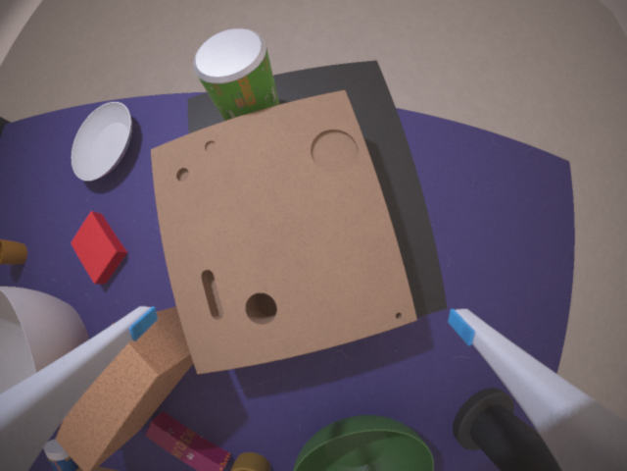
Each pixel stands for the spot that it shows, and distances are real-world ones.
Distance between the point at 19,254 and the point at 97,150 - 0.238 meters
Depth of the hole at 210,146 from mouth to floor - 0.003 meters
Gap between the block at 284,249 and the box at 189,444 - 0.134 meters
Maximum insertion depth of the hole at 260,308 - 0.042 meters
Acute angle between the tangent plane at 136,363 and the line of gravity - 89 deg
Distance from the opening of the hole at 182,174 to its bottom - 0.006 meters
